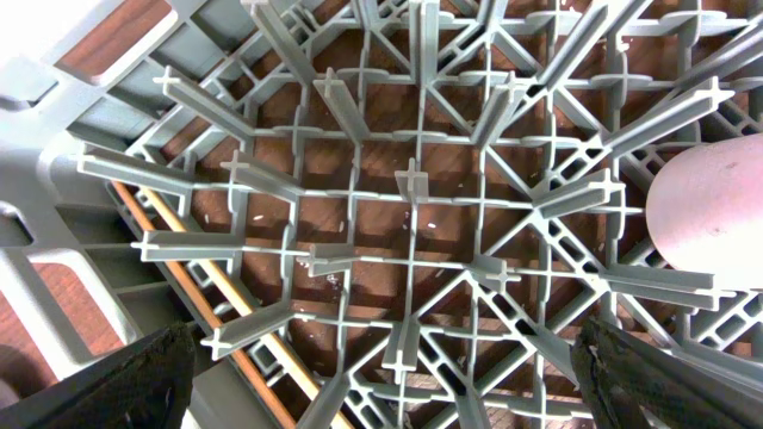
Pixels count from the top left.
the pink cup at column 709, row 203 lateral offset from jaws	Right: 0.15 m
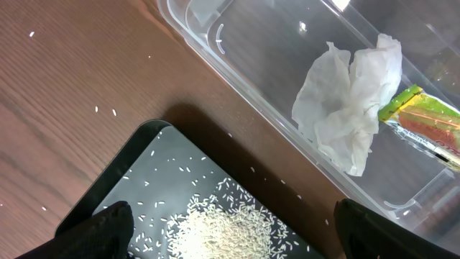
the wrapper lateral offset from jaws	Right: 0.19 m
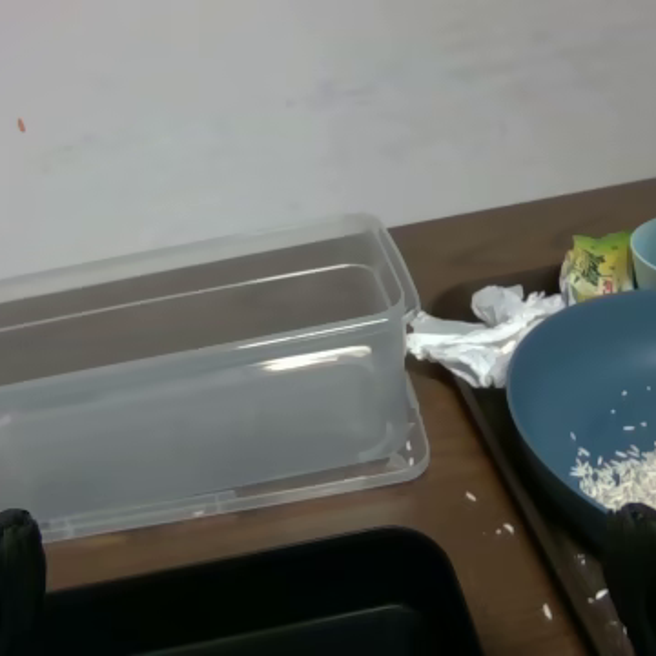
the crumpled white tissue at column 480, row 338 lateral offset from jaws	Right: 0.10 m
